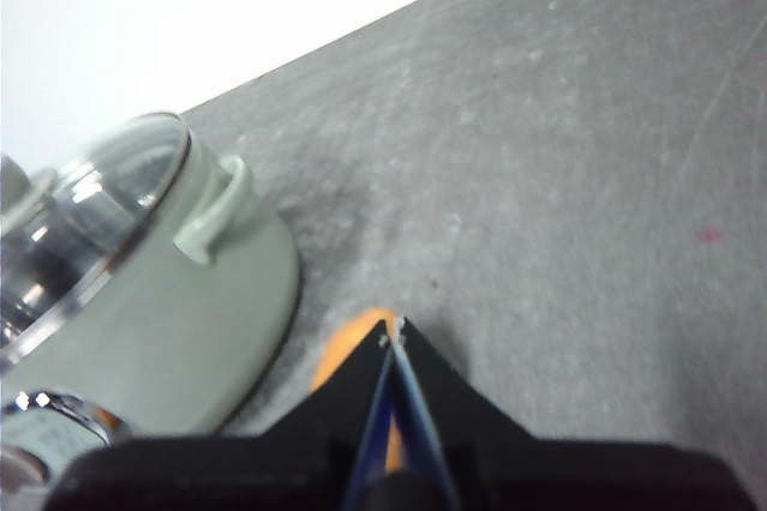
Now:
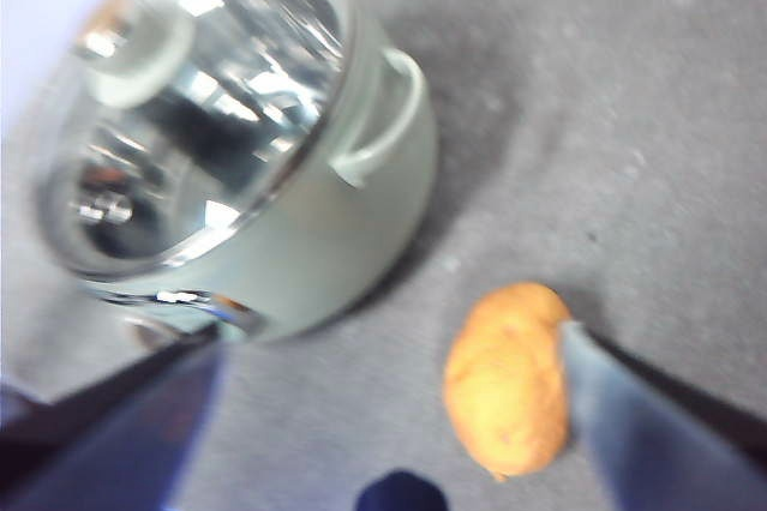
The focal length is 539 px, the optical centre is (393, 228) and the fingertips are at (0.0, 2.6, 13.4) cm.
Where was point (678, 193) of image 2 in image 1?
[490, 230]
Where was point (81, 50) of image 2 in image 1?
out of view
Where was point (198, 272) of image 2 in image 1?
[42, 368]
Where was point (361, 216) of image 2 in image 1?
[215, 295]
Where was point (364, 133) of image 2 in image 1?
[198, 213]
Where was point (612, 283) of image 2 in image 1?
[456, 311]
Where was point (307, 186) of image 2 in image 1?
[147, 262]
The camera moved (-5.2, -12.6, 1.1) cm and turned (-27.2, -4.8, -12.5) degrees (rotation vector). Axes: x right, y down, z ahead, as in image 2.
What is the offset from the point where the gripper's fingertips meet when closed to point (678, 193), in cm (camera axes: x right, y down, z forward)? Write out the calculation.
Match in image 1: (490, 230)
Lens distortion: small
Corrected for the turn = (490, 230) rotated by (27.2, 4.8, 12.5) degrees = (579, -16)
Parallax in y = -16 - 193 = -209 px
Pixels from centre = -16 - 228 = -244 px
Depth = (focal length × move down - pixels from centre × move ahead) / parallax = (539 × (-12.6) - (-244) × 1.1) / (-209) = (-6791.4 - (-268.4)) / (-209) = -6523 / (-209) = 31.2 cm
Right of the camera ≈ 16.3 cm
Down from the camera ≈ -2.0 cm
Offset = (right, down, depth) - fingertips = (16.3, -2.0, 31.2) - (0.0, 2.6, 13.4) = (16.3, -4.6, 17.8) cm
Between the fingers? no
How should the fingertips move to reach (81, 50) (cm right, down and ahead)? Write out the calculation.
Match in image 1: out of view, so can't triangulate
Depth ≈ 28.5 cm
Right of the camera = (x - centre x) × depth / focal length = (81 - 393) × 28.5 / 539 = -16.5 cm
Down from the camera = (y - centre y) × depth / focal length = (50 - 228) × 28.5 / 539 = -9.4 cm
Offset = (right, down, depth) - fingertips = (-16.5, -9.4, 28.5) - (0.0, 2.6, 13.4) = (-16.5, -12.0, 15.1) cm
Between the fingers? no
